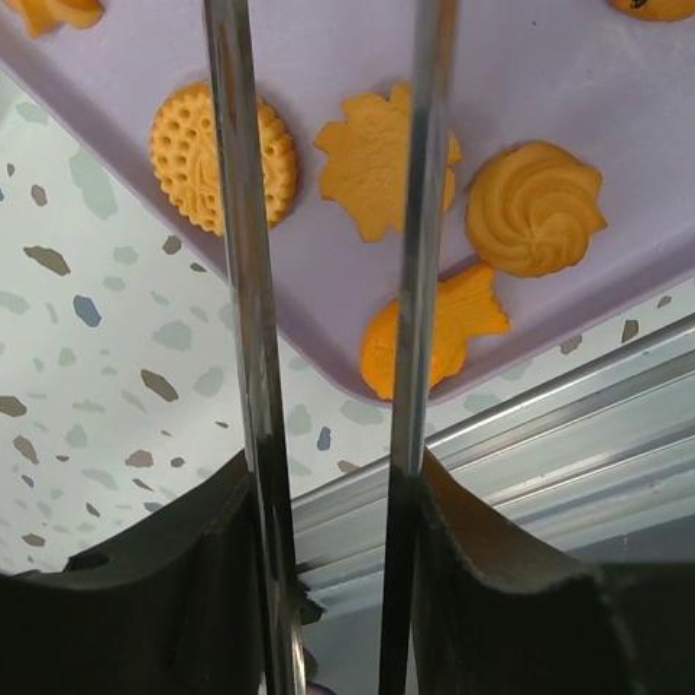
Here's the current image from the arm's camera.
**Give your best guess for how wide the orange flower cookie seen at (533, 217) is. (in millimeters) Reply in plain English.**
Approximately 38 mm.

